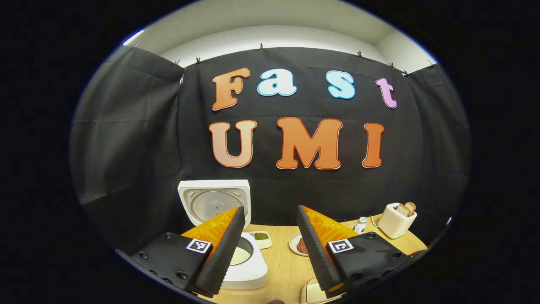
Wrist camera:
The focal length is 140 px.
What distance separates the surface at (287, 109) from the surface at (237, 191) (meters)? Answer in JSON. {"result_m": 0.546}
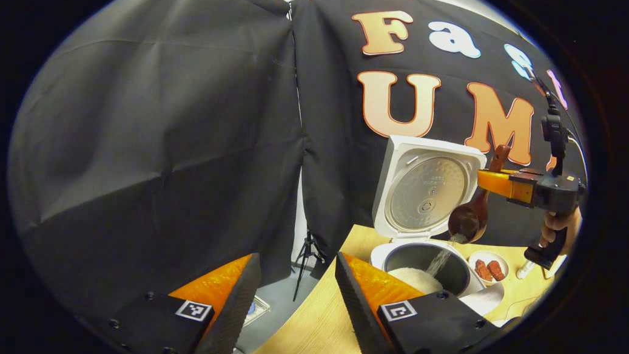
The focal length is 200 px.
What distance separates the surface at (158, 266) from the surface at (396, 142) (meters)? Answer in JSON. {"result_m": 0.665}
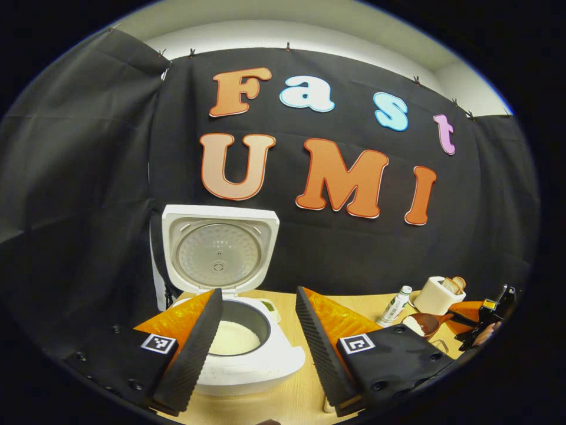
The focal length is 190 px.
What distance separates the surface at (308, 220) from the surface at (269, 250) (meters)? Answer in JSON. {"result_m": 0.355}
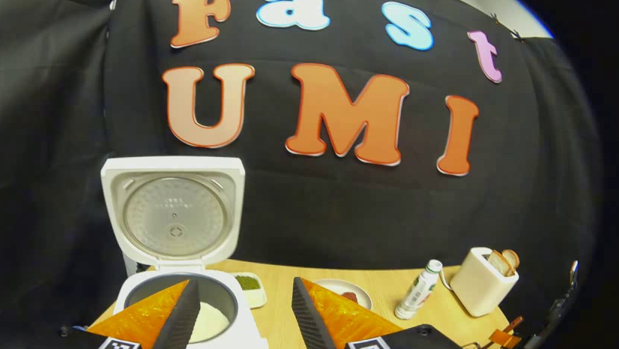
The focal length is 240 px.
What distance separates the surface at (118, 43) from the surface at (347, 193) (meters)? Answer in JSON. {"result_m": 1.109}
